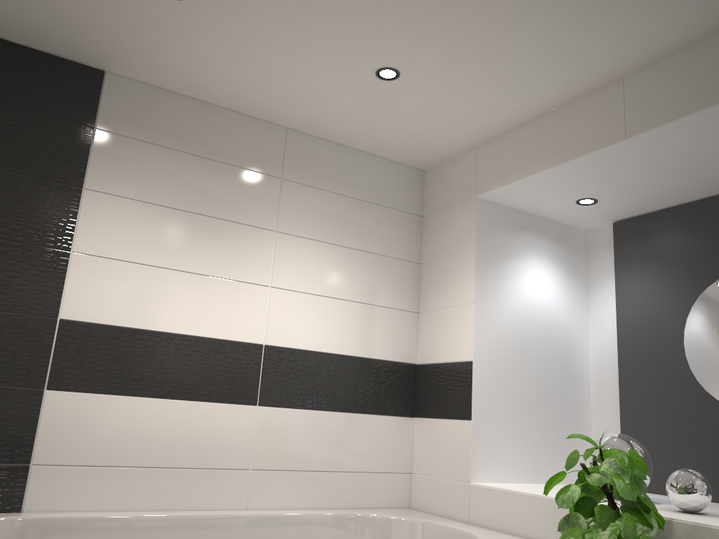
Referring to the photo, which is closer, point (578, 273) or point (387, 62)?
point (387, 62)

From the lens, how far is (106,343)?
2.67 metres

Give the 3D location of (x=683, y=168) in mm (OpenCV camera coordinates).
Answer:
(1415, -441, 2777)

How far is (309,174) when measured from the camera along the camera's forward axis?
3.31 m

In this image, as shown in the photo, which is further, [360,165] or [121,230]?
[360,165]

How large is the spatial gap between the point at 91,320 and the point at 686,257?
9.05 ft

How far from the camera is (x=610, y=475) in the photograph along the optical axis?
2.00 metres

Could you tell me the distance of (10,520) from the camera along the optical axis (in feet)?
7.58

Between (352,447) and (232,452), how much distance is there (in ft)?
2.04

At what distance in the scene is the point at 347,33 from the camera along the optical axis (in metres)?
2.44

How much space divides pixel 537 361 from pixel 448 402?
53 centimetres

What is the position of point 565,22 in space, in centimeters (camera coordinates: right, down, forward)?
(74, -89, 228)

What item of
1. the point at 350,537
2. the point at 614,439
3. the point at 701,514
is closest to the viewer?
the point at 701,514

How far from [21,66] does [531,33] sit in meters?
2.08

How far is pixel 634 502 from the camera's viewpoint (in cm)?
202

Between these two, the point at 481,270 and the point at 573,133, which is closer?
the point at 573,133

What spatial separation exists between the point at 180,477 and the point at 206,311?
71 cm

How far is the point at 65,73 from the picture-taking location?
275cm

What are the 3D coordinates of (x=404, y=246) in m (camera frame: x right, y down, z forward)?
(0.25, -0.13, 3.56)

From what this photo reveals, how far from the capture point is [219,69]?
2.77 metres

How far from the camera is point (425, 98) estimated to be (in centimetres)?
290

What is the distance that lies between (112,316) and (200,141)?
3.00 ft

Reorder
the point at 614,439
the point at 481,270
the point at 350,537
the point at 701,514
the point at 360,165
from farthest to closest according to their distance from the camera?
1. the point at 360,165
2. the point at 481,270
3. the point at 350,537
4. the point at 614,439
5. the point at 701,514
